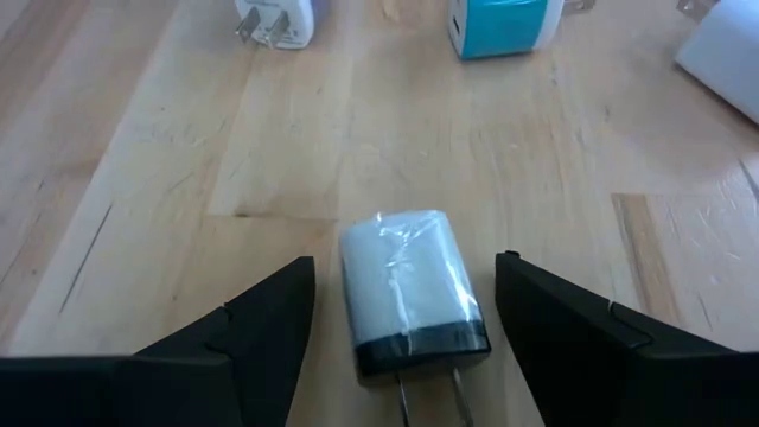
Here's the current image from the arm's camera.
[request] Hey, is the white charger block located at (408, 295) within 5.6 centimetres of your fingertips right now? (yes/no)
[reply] yes
